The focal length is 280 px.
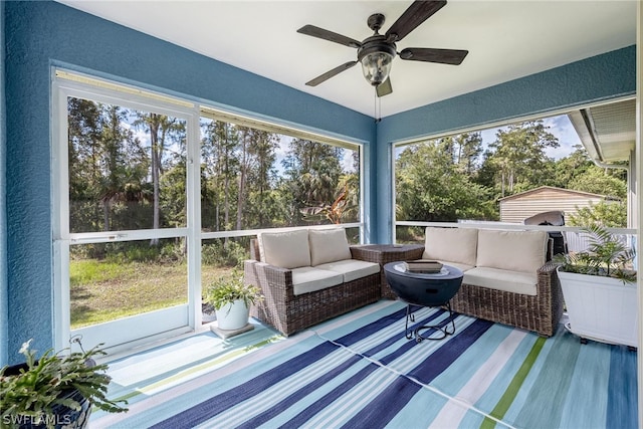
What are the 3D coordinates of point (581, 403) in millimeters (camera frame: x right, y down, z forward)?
(1589, 1156, 1698)

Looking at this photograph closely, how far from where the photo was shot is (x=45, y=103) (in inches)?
79.7

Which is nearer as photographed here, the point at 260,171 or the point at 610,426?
the point at 610,426

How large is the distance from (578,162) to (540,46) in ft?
4.39

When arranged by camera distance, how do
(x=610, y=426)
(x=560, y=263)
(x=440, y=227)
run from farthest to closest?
(x=440, y=227) > (x=560, y=263) > (x=610, y=426)

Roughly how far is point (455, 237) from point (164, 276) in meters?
3.39

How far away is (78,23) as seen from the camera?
2.14 meters

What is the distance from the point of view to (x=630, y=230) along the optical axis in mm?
2760

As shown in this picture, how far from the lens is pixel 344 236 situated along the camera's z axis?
389 cm

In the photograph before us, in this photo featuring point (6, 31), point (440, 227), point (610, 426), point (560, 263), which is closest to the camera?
point (610, 426)

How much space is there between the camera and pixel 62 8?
2.08 metres

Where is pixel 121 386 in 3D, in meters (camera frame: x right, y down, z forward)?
(-1.39, 1.19, 1.92)

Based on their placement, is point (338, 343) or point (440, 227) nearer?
point (338, 343)

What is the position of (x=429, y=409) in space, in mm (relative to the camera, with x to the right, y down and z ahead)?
(647, 1167, 1662)

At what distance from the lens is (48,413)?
3.39 feet

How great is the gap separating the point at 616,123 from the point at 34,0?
564 centimetres

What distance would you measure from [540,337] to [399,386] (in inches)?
63.0

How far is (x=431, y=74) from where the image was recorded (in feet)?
10.5

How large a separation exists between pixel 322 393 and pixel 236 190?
7.52 ft

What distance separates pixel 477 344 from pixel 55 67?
4.05 metres

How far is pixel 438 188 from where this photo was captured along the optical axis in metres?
4.18

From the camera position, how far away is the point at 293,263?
3.20m
